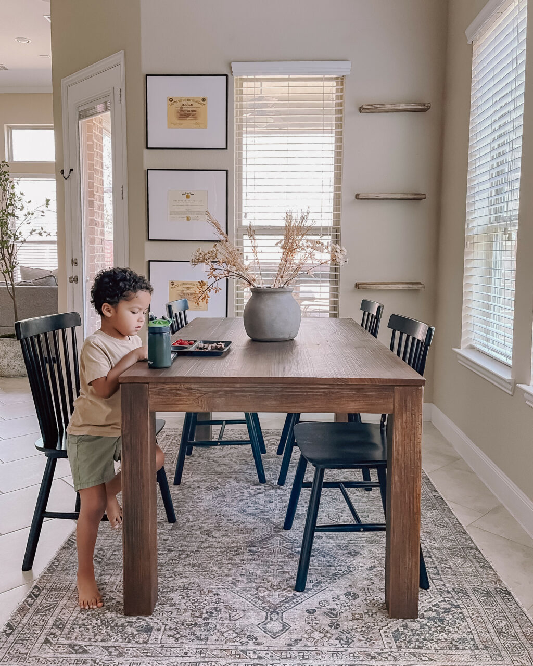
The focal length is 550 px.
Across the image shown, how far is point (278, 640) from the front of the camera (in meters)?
1.55

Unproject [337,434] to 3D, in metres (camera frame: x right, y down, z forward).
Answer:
(0.26, 0.37, 2.04)

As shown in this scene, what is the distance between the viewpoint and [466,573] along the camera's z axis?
1.91 meters

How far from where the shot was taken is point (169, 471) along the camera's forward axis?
2.88 m

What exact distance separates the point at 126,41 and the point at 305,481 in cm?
310

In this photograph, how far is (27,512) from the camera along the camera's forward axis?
2.40 m

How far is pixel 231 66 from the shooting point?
363cm

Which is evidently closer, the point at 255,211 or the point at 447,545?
the point at 447,545

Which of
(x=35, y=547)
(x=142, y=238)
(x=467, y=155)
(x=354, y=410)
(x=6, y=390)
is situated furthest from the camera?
(x=6, y=390)

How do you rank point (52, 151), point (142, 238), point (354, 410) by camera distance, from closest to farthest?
1. point (354, 410)
2. point (142, 238)
3. point (52, 151)

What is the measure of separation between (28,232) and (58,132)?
460 centimetres

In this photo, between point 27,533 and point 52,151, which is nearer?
point 27,533

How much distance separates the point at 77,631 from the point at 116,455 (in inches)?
20.0

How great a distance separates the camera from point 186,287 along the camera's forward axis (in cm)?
381

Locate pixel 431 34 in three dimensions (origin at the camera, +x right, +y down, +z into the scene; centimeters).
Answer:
(107, -193, 359)

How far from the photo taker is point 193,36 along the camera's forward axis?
11.9 feet

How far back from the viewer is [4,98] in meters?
7.97

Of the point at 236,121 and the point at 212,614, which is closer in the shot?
the point at 212,614

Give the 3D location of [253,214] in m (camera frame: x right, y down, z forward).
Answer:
(-0.09, -0.82, 3.83)

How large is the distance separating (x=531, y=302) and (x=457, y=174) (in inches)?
53.6

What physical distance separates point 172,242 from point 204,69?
3.76ft

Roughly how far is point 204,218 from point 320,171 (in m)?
0.85

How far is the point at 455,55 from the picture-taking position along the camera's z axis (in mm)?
3424
